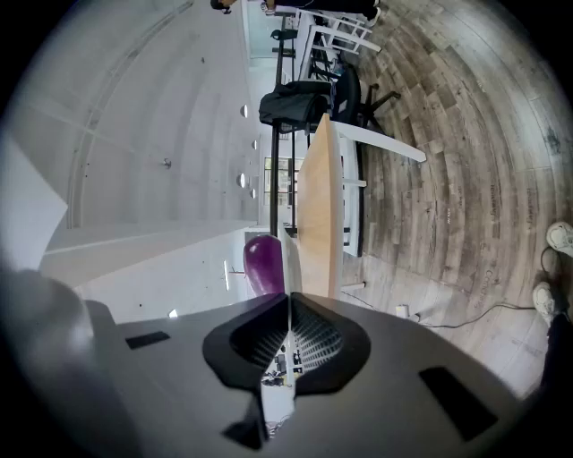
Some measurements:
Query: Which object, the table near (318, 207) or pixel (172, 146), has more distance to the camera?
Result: It would be pixel (172, 146).
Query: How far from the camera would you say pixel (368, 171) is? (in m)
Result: 1.141 m, roughly.
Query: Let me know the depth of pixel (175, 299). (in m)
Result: The camera is 2.546 m from pixel (175, 299).
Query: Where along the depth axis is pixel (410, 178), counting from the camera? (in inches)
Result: It's roughly 27.3 in from the lens.
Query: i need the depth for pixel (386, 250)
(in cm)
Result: It's roughly 94.3 cm from the lens.
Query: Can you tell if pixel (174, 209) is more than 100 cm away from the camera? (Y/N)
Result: Y
